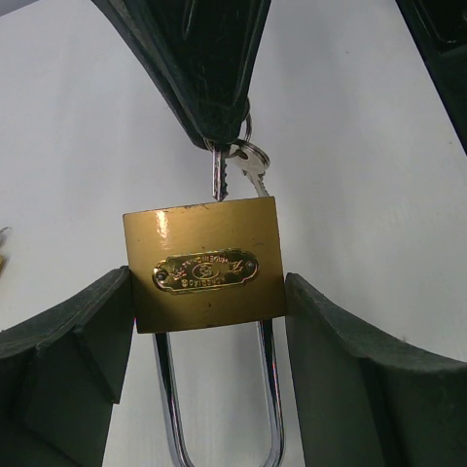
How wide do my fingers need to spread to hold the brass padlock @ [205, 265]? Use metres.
0.05 m
